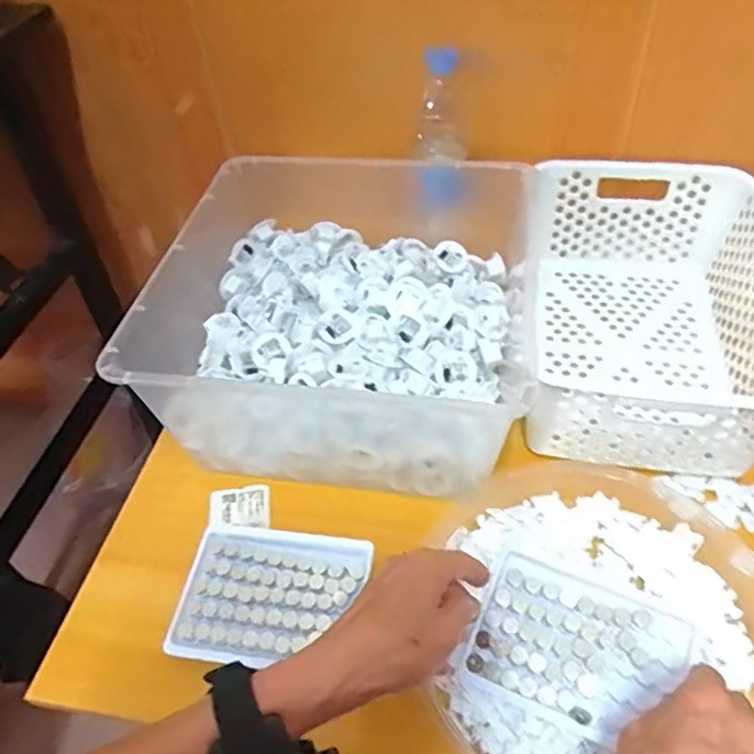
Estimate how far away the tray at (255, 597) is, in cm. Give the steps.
Endpoints: (163, 651), (373, 545)
Actual size ~ 16.9 cm
Size in pixels = sqrt((373 - 163)**2 + (651 - 545)**2) = 235 px
Focal length ~ 640 px
Distance from the camera = focal length * actual size / size in pixels = 640 * 16.9 / 235 = 46.0 cm
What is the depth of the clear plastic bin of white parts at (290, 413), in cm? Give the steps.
Endpoints: (98, 358), (529, 358)
Actual size ~ 39.7 cm
Size in pixels = 529 - 98 = 431 px
Distance from the camera = focal length * actual size / size in pixels = 640 * 39.7 / 431 = 59.0 cm
